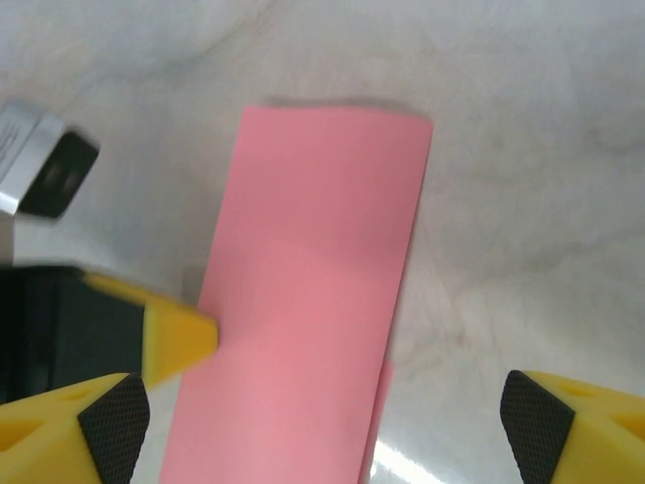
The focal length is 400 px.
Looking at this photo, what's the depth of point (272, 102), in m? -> About 0.204 m.
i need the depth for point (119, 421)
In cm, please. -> About 8.2 cm.
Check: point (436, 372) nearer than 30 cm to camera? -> Yes.
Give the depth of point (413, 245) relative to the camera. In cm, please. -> About 16.0 cm.
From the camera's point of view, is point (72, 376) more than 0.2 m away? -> No.
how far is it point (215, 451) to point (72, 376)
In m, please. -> About 0.090 m.
